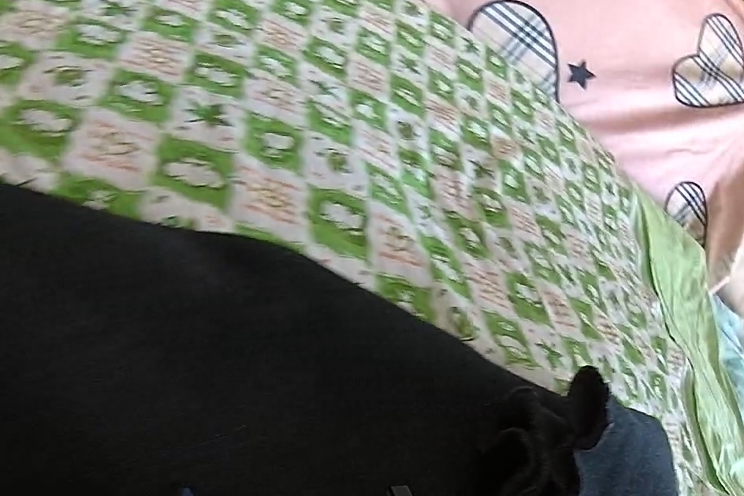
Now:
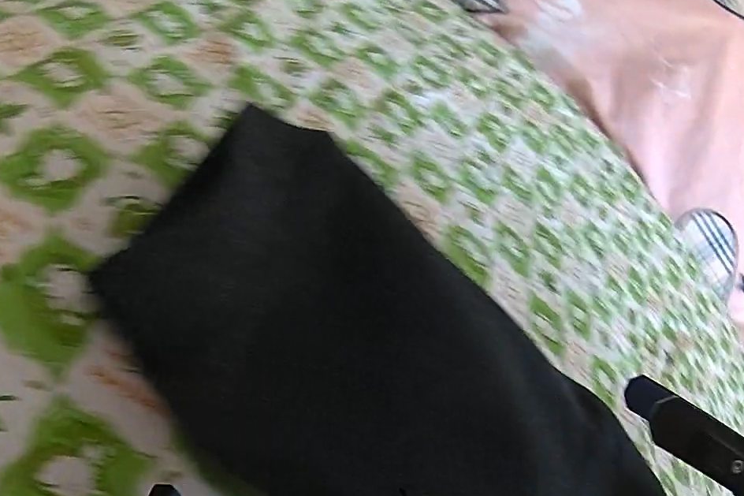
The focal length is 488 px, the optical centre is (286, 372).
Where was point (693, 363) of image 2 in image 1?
[524, 170]
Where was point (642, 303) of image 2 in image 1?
[421, 112]
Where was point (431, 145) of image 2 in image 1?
[18, 26]
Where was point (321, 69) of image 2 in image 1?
out of view
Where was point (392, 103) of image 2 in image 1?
out of view
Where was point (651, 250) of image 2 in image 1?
[426, 54]
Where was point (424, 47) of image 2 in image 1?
out of view
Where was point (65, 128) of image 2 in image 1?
out of view
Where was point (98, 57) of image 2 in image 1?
out of view
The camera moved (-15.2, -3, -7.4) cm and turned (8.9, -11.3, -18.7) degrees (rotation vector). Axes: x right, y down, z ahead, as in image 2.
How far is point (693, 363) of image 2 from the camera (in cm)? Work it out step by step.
Same point in image 1: (524, 170)
Lens distortion: too large to triangulate
Depth by eye: about 44.3 cm
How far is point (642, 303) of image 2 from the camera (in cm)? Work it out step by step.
Same point in image 1: (421, 112)
Lens distortion: too large to triangulate
Depth by eye: about 43.0 cm
